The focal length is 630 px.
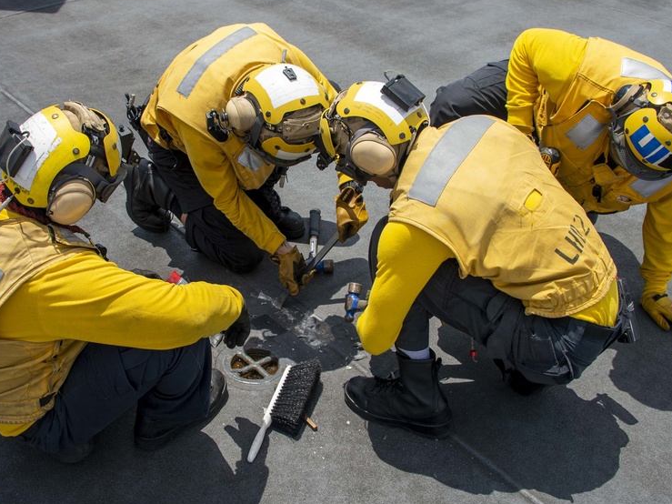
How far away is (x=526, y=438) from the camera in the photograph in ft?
8.54

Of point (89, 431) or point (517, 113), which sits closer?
point (89, 431)

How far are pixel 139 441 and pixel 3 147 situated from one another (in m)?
1.21

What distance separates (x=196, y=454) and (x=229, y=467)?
0.15 m

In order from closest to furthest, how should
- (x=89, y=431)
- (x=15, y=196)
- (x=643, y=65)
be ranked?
1. (x=15, y=196)
2. (x=89, y=431)
3. (x=643, y=65)

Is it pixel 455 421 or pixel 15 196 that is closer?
pixel 15 196

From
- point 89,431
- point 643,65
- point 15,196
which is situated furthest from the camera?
point 643,65

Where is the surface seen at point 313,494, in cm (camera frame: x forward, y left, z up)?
(236, 9, -89)

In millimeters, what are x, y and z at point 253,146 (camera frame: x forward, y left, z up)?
(2780, 366, 464)

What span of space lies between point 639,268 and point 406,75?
252cm

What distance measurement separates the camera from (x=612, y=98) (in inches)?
111

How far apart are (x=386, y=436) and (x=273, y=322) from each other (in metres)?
0.81

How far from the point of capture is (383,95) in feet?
7.64

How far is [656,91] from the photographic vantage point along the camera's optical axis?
2.63m

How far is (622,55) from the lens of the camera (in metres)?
2.90

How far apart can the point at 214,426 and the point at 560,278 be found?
146 cm

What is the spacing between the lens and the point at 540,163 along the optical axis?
7.43ft

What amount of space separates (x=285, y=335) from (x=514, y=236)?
1302 mm

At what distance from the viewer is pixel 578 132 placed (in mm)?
2946

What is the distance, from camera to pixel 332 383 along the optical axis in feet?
9.16

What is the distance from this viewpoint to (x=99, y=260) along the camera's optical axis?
2.03m

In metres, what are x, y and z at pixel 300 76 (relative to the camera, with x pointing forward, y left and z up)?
(2.72, 0.15, 0.76)

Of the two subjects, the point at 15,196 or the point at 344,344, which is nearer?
the point at 15,196
